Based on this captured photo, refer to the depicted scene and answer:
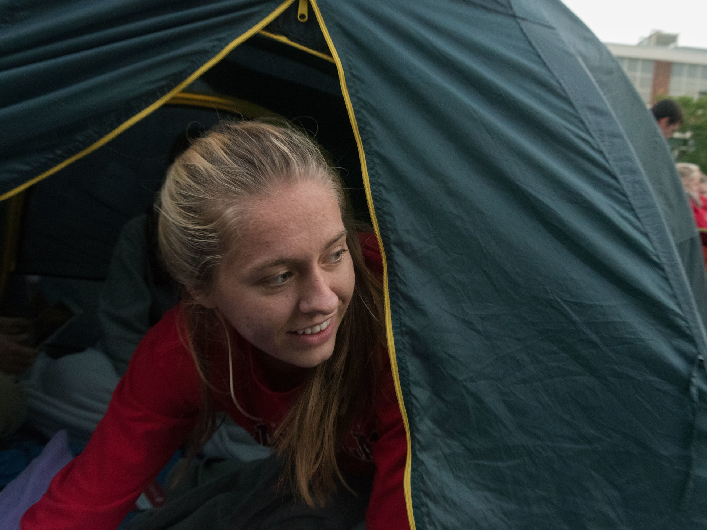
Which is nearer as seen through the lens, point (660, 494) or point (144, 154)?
point (660, 494)

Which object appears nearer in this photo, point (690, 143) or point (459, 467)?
point (459, 467)

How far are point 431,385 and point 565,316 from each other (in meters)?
0.28

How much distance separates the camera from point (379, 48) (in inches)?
41.4

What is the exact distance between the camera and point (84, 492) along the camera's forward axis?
102 cm

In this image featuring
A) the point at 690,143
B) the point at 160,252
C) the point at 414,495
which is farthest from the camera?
the point at 690,143

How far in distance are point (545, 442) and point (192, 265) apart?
71cm

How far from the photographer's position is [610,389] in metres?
1.02

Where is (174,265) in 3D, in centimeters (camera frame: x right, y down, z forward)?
(-33, 0, 104)

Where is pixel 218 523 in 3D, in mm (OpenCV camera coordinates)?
(-292, 559, 1218)

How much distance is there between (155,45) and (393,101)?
449 millimetres

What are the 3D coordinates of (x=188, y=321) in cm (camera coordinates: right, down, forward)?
(-34, 12, 115)

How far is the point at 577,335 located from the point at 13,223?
242 cm

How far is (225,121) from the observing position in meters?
1.12

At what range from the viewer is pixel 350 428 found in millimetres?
1162

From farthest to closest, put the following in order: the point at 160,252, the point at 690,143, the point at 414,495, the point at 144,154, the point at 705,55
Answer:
the point at 705,55 → the point at 690,143 → the point at 144,154 → the point at 160,252 → the point at 414,495

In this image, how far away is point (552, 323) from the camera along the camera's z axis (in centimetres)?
104

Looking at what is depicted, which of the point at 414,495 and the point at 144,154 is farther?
the point at 144,154

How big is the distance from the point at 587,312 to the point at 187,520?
941 mm

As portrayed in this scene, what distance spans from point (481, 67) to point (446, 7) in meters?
0.14

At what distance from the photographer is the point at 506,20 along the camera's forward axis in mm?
1103

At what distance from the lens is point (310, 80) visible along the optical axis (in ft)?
6.07

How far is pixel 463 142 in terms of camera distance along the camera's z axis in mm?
1054
